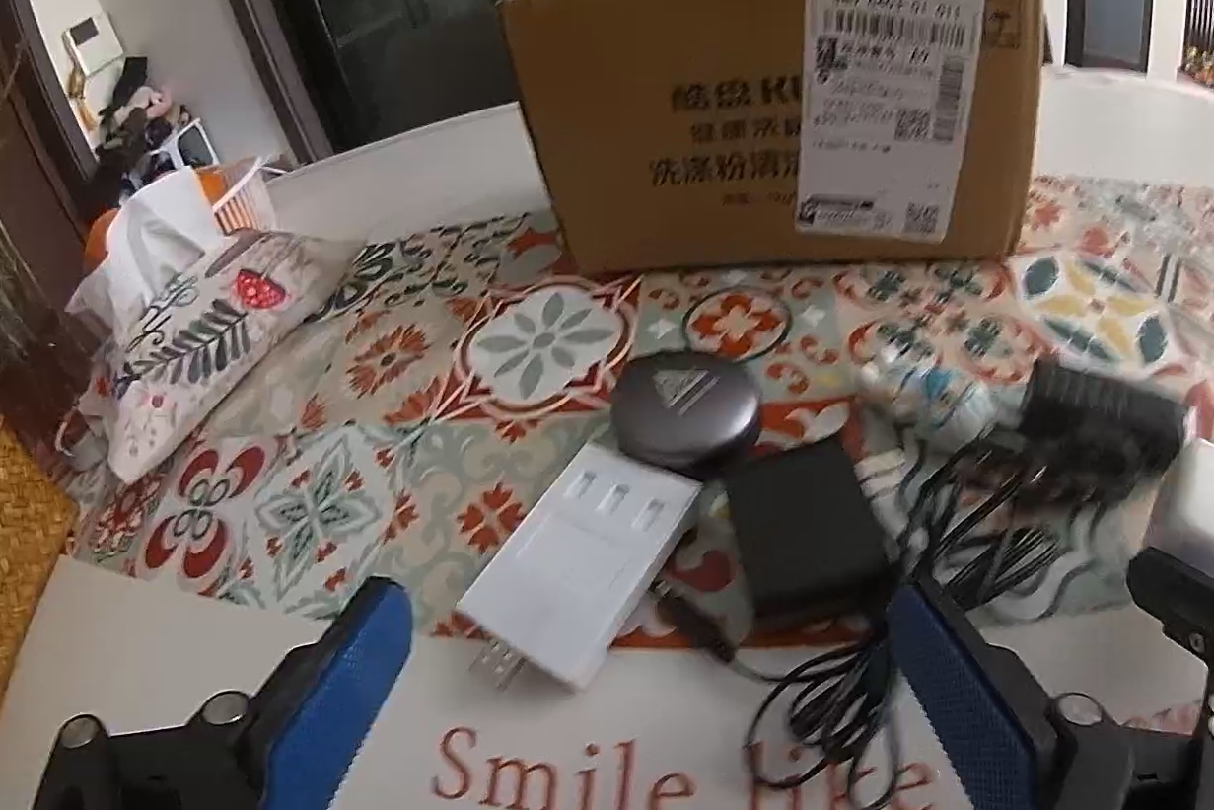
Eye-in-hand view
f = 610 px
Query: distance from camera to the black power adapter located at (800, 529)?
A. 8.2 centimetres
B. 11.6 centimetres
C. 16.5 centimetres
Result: C
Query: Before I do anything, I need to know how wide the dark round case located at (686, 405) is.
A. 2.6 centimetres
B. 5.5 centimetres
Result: B
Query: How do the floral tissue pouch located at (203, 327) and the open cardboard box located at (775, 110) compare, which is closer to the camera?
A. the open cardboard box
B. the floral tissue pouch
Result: A
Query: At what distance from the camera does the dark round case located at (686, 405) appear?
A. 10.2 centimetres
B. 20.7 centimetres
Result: B
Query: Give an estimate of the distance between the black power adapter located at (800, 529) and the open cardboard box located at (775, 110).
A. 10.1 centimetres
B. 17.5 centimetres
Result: B
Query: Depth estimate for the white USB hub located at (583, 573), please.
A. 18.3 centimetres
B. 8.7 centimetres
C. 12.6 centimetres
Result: A
